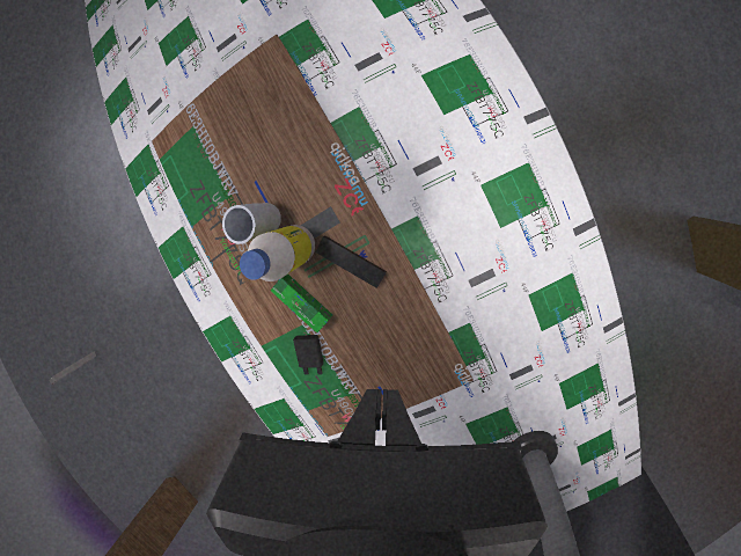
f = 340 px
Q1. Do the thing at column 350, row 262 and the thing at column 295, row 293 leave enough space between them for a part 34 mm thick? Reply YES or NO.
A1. YES

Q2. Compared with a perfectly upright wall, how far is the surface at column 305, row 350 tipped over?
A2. 90 degrees

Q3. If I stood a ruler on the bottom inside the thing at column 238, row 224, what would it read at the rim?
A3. 75 mm

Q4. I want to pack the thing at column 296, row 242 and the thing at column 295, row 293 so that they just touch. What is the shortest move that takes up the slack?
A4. 15 mm

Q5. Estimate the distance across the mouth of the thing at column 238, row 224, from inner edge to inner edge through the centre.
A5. 40 mm

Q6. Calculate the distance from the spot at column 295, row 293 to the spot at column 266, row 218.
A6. 107 mm

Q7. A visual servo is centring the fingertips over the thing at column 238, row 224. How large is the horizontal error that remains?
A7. 205 mm

